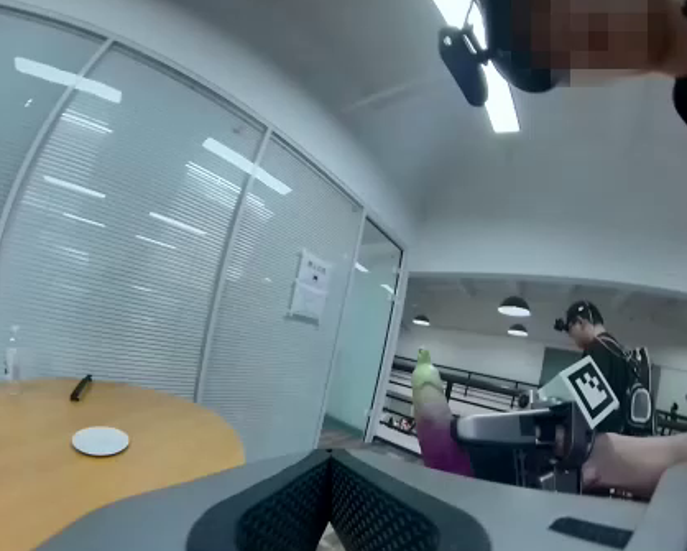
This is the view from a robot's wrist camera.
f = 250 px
Say how much deeper point (423, 135) sits than point (273, 104). Measure in cm.

The depth of point (423, 135) exceeds that of point (273, 104) by 94cm.

How far off is point (189, 168) from point (423, 135), in cm?

Going straight from point (423, 135) to point (189, 168) covers 234cm.

What is the distance between point (362, 107) and point (301, 425), measured point to point, in cm?

Measured in 3D, the distance from point (362, 107) to point (301, 425) is 294cm.

Is point (520, 380) in front of point (375, 333), as seen from the camera?

nope

Guess how far point (301, 425) is from the lens. Measure in cm.

The distance between the lens and point (301, 425) is 170cm.

